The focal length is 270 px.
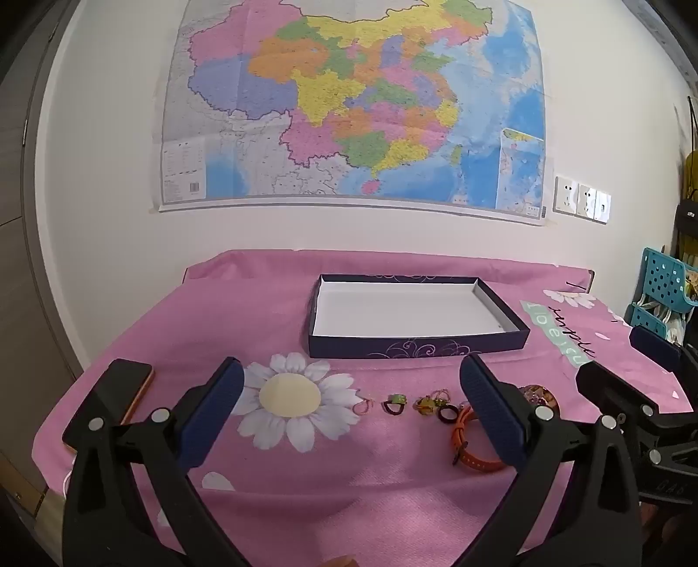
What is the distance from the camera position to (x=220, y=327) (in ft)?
1.14

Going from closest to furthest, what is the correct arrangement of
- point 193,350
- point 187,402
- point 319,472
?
point 187,402, point 319,472, point 193,350

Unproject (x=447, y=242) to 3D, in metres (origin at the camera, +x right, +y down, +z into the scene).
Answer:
(0.209, -0.085, 0.548)

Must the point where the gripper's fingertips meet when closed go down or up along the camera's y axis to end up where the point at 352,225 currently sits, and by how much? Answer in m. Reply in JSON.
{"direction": "up", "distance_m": 0.149}

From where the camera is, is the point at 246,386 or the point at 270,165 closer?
the point at 246,386

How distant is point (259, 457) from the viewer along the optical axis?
0.18m

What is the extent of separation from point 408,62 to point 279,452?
2.118 ft

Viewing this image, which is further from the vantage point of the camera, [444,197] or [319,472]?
[444,197]

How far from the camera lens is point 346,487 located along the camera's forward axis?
0.519 feet

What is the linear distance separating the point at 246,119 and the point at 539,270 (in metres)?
0.75

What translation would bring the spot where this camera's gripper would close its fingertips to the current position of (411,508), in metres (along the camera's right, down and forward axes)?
(0.044, 0.129, 0.007)

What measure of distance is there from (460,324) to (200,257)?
22.44 inches

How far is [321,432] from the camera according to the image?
0.21 m

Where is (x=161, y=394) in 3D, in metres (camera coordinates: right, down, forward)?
(-0.203, 0.121, 0.217)

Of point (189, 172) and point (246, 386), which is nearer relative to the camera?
point (246, 386)

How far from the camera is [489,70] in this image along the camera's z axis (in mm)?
390

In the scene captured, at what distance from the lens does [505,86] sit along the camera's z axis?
0.40 m

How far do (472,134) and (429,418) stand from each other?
1.715 ft

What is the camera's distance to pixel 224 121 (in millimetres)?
450

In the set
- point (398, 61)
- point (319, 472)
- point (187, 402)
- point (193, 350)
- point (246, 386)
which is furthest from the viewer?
point (398, 61)

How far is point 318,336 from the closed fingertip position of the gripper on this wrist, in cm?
17.1

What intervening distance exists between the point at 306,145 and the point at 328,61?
192 millimetres

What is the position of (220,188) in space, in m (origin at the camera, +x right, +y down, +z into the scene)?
(-0.282, -0.202, 0.507)

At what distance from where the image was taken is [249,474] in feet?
0.52

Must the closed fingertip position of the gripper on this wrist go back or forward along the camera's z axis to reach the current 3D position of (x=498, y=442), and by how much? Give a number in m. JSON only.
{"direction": "back", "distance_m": 0.064}

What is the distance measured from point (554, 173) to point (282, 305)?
676mm

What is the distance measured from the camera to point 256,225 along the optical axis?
21.21 inches
